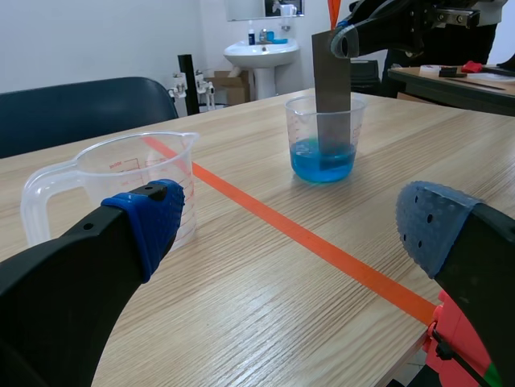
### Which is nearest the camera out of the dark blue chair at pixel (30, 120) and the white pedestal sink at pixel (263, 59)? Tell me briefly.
Closer: the dark blue chair

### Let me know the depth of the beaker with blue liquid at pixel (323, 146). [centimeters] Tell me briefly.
Somewhere near 34.5cm.

